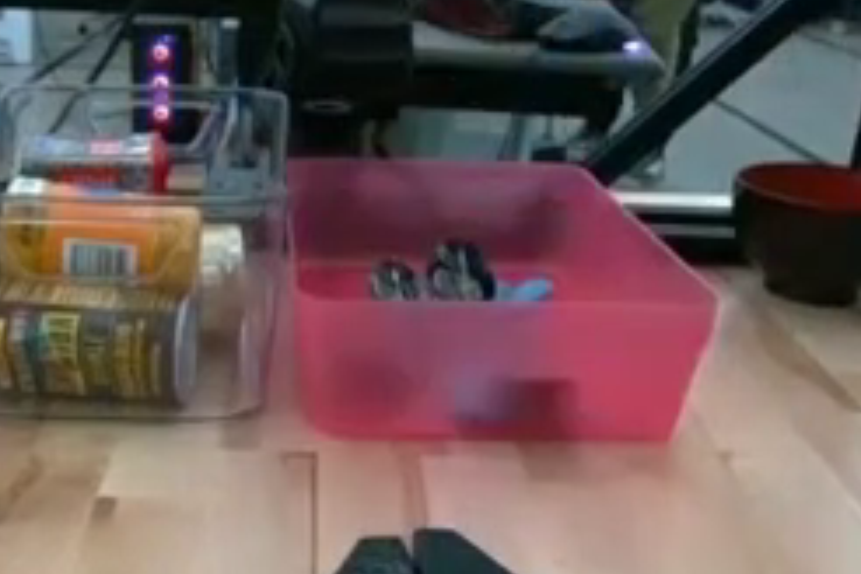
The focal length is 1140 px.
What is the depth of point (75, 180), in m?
0.625
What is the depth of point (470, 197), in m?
0.719
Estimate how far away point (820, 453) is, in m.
0.503
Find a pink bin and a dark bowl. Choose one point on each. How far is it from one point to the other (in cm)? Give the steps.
Pink bin: at (561, 369), depth ~ 49.4 cm
Dark bowl: at (827, 218), depth ~ 64.3 cm
Difference in the image plane ~ 20.6 cm
Depth difference = 64.3 - 49.4 = 14.9 cm
Distance = sqrt(difference in the image plane**2 + depth difference**2) = sqrt(20.6**2 + 14.9**2) = 25.4 cm
